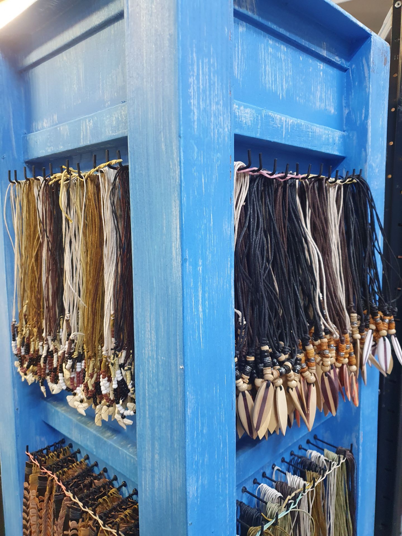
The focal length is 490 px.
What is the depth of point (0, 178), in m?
0.569
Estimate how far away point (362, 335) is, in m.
0.575
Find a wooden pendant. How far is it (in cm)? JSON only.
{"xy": [262, 408], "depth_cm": 45.2}
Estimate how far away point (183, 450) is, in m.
0.383
